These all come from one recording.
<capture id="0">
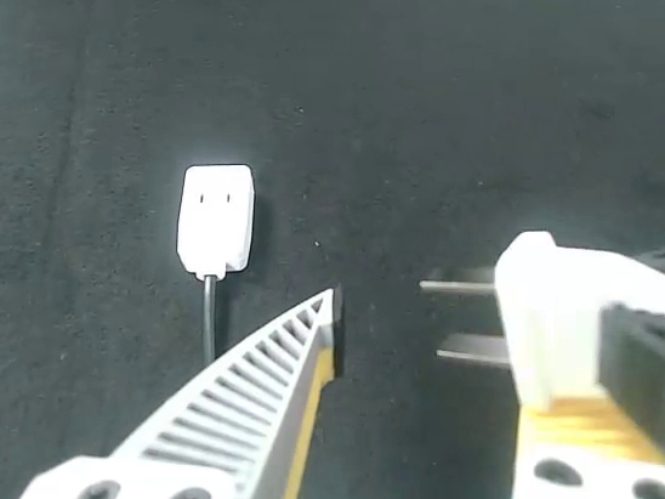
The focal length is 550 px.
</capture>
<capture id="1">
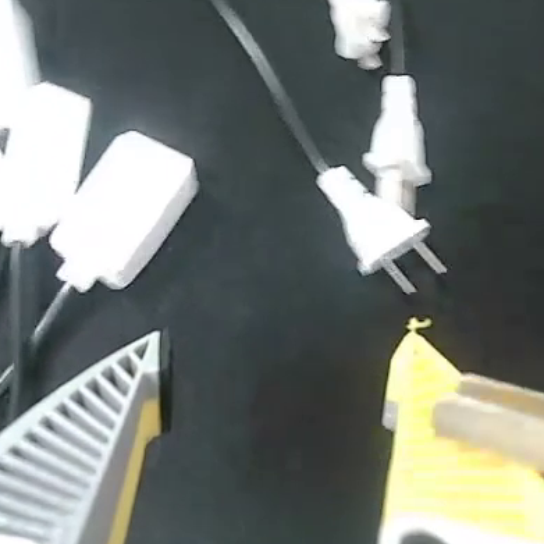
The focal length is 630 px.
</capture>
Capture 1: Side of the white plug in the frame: left.
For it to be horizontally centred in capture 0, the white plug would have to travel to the right.
